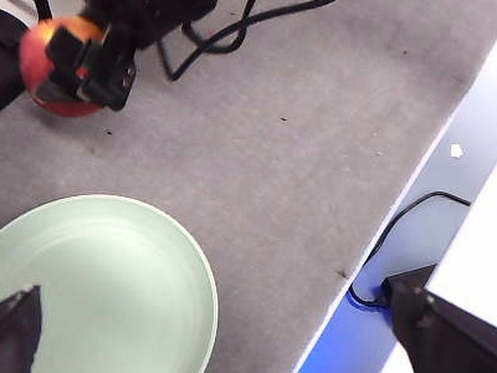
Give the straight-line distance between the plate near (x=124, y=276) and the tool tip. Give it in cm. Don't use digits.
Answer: thirty-four centimetres
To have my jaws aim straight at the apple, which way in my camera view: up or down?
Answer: up
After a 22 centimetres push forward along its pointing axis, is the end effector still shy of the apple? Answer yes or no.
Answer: yes
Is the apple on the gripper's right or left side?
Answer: left
